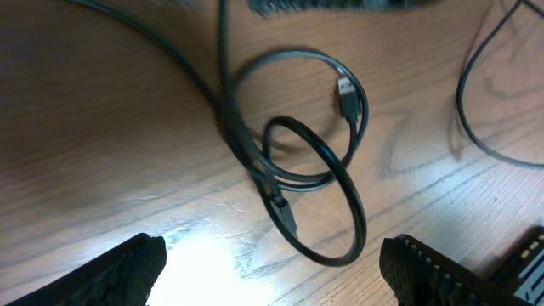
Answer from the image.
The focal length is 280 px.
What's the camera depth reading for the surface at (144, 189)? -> Maybe 0.156 m.
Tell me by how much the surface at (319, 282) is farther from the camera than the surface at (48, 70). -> 0.073 m behind.
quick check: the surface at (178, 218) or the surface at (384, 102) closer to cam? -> The nearer one is the surface at (178, 218).
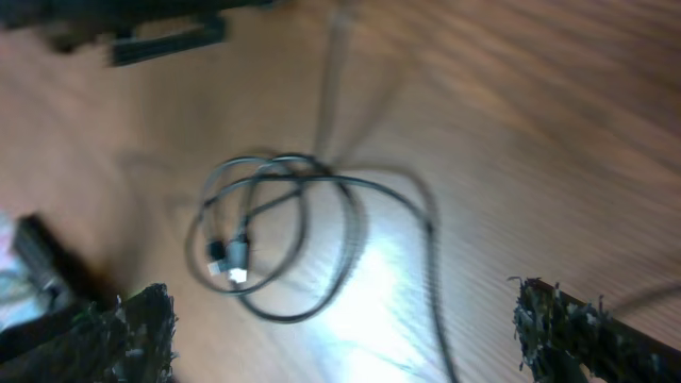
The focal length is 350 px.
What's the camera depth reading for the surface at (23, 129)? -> Maybe 0.504 m.
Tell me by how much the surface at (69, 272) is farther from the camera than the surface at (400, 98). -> 0.185 m behind.
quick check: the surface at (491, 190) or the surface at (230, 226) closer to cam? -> The nearer one is the surface at (491, 190).
